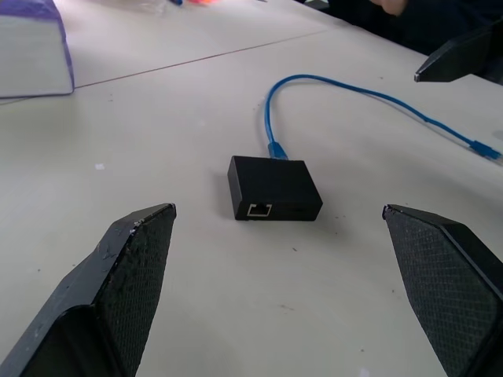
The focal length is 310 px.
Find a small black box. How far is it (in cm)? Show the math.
Pixel: (271, 188)
Endpoints: (230, 188), (316, 188)
Size in pixels = 316 - 230 = 86 px
Actual size ≈ 5.1 cm
Depth = focal length * actual size / size in pixels = 310 * 5.1 / 86 = 18.4 cm
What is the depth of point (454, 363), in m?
0.07
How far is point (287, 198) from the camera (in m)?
0.17
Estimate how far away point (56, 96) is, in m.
0.21
